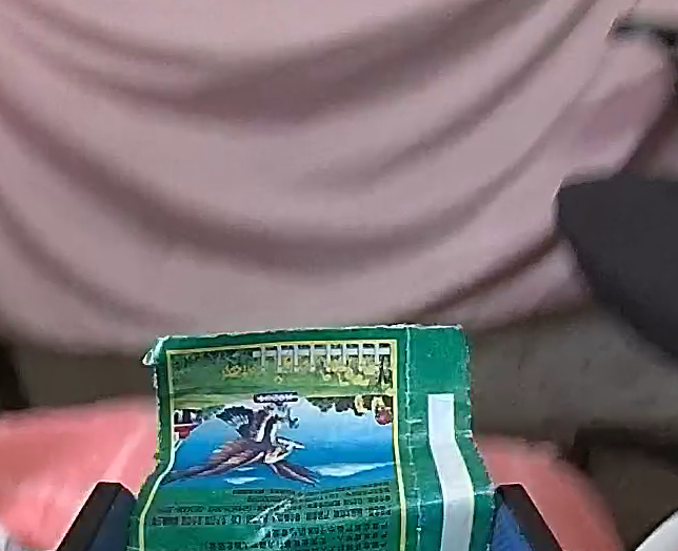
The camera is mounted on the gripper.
> Next: depth of the surface at (591, 383) minus depth of the surface at (181, 432). Report lengths in millimetres.
By about 953 mm.
> Depth reading at the surface at (58, 81)? Report lengths in millimetres.
Roughly 991 mm from the viewpoint.
> Tell me the distance from the viewpoint to the crumpled green paper packet at (307, 497). Report lengths in millimetres.
That's 111 mm.
> distance camera the surface at (411, 53)
Report lengths in millimetres.
It's roughly 913 mm from the lens.
